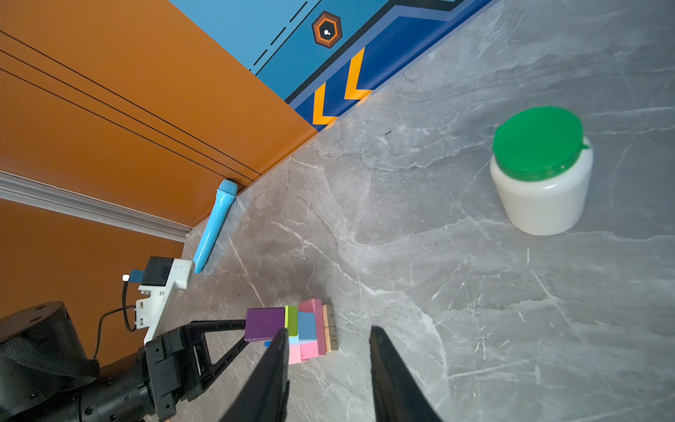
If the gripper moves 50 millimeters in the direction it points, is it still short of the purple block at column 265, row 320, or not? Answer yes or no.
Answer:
yes
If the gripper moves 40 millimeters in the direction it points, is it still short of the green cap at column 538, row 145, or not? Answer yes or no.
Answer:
yes
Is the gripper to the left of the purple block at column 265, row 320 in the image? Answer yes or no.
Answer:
no
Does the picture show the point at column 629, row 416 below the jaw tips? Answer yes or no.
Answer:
yes
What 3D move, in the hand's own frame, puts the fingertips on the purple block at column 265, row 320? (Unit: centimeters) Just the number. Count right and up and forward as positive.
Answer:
[-6.8, -13.6, +11.8]
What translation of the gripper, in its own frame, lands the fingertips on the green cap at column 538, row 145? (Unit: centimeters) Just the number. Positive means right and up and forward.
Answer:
[+11.9, +5.5, +7.0]
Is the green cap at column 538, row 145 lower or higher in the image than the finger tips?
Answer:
higher
